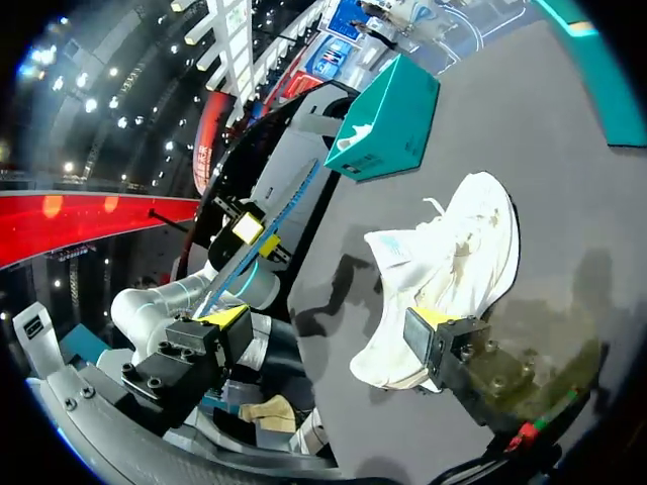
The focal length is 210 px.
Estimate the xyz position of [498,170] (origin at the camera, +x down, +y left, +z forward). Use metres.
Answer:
(-0.092, -0.250, 0.230)

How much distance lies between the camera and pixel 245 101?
5.25 metres

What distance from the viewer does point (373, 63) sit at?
4.16 metres

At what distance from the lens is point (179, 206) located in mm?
5083

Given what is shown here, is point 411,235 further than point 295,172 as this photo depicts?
No

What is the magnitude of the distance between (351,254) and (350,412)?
1.346 feet

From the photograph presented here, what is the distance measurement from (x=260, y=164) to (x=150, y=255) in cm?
540.6

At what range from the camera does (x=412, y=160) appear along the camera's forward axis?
43.1 centimetres

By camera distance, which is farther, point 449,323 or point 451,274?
point 451,274

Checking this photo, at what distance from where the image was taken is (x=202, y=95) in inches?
175.07

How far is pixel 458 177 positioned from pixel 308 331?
60.1 centimetres

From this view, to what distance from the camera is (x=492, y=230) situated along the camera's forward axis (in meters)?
0.18

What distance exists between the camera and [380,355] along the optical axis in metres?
0.20

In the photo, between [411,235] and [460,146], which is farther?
[460,146]

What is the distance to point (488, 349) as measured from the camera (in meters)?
0.06

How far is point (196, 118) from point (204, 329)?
22.510ft

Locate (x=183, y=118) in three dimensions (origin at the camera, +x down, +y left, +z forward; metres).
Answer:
(-3.169, 4.014, 4.313)
